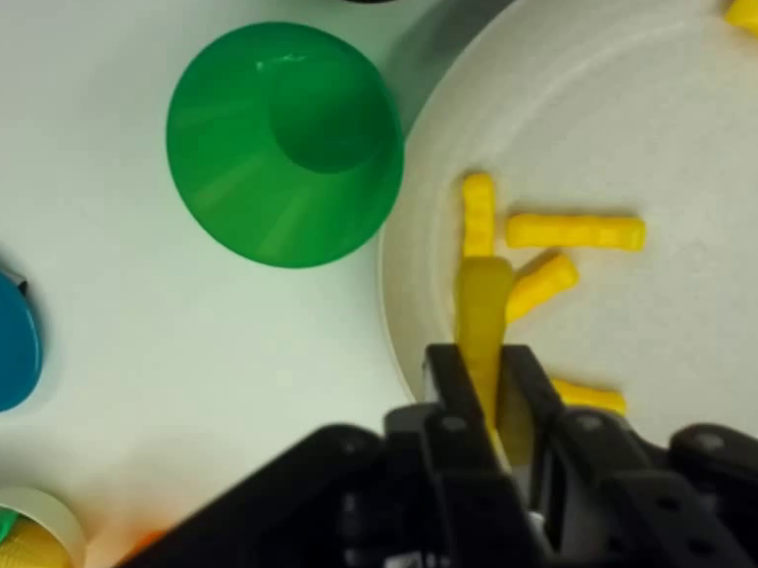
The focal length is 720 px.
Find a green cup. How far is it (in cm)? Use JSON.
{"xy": [284, 139], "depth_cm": 30.3}
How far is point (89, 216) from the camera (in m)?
0.336
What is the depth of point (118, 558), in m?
0.422
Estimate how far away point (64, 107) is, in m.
0.317
